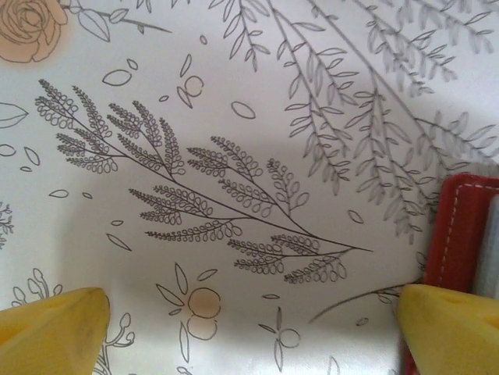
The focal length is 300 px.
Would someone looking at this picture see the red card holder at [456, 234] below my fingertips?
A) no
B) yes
A
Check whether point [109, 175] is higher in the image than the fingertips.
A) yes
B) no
A
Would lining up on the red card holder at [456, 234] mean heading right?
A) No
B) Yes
B
